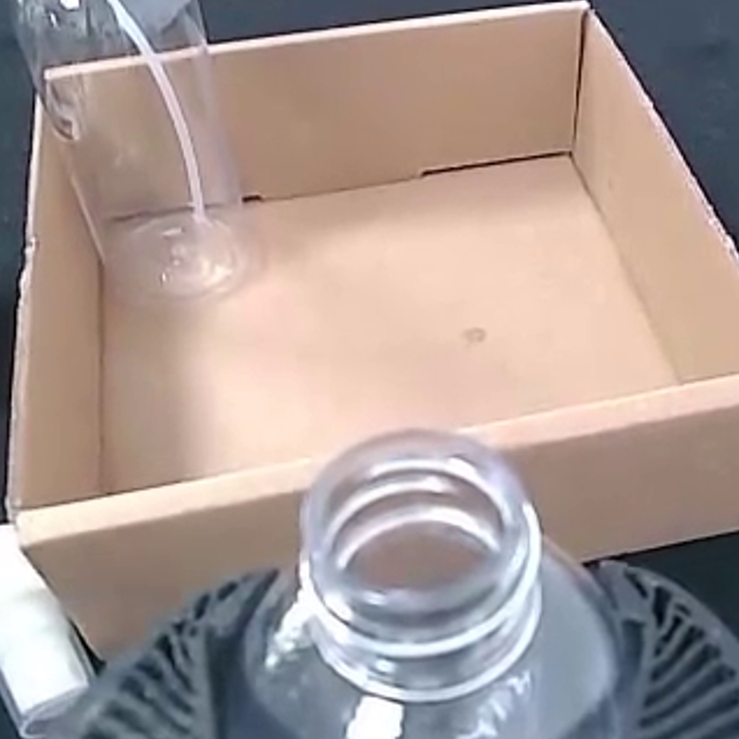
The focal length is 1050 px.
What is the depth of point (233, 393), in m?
0.263
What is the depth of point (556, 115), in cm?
29.8
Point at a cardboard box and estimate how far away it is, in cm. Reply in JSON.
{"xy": [503, 256], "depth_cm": 28.5}
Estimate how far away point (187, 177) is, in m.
0.260
